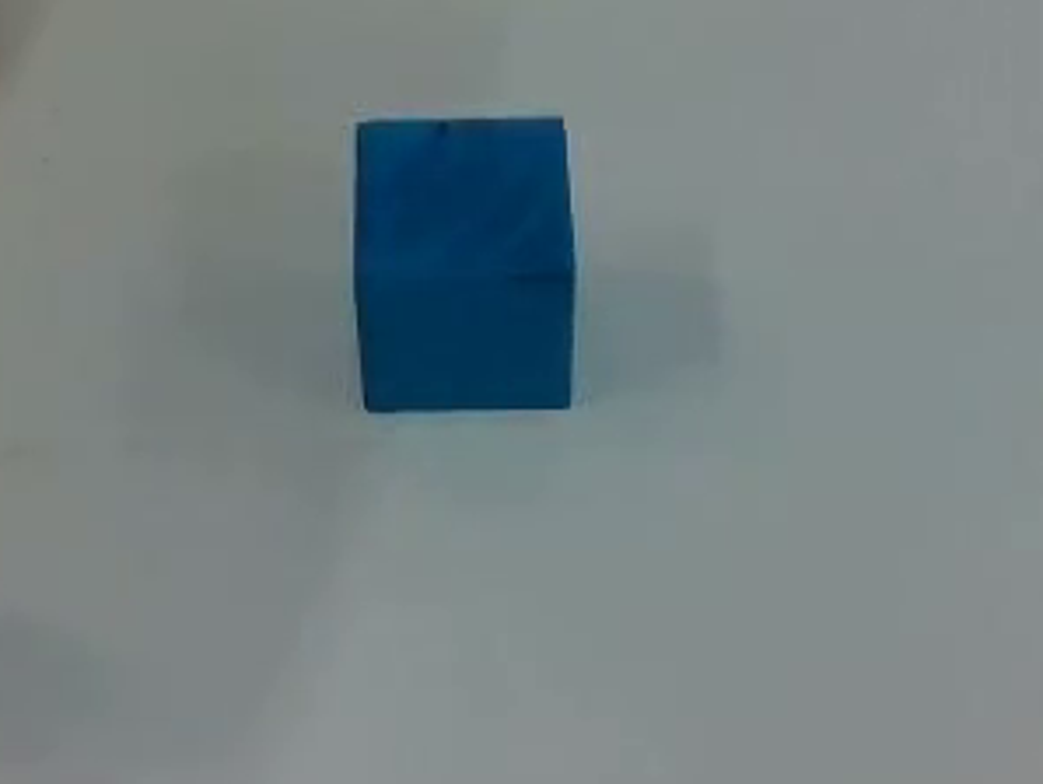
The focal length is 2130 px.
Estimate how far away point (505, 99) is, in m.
0.57
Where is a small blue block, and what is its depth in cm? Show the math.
Position in the image: (460, 201)
Edges: (463, 120), (463, 407)
Span in the image = 407 - 120 = 287 px
Real span ≈ 6.7 cm
Depth = focal length × real span / span in the image = 2130 × 6.7 / 287 = 49.7 cm
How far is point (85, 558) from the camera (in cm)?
48.3
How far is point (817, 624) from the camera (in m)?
0.46
